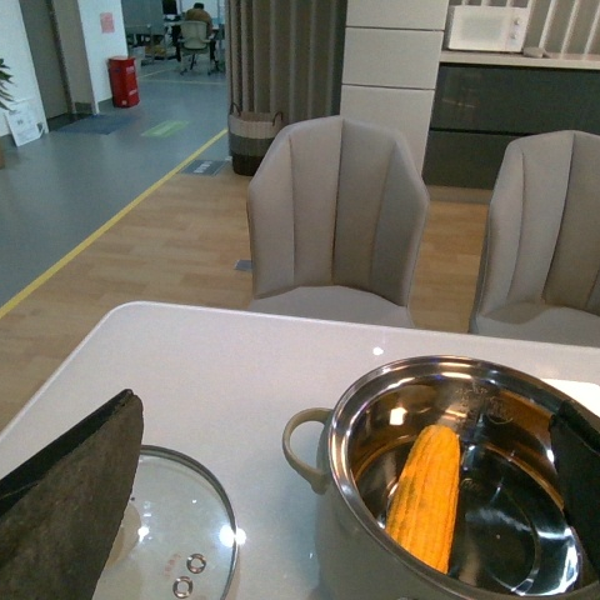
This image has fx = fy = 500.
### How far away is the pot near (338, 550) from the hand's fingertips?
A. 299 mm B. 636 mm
A. 299 mm

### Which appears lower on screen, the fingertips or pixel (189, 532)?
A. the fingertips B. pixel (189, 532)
B. pixel (189, 532)

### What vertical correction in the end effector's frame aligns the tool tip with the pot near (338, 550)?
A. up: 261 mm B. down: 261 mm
B. down: 261 mm

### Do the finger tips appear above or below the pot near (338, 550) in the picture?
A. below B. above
B. above

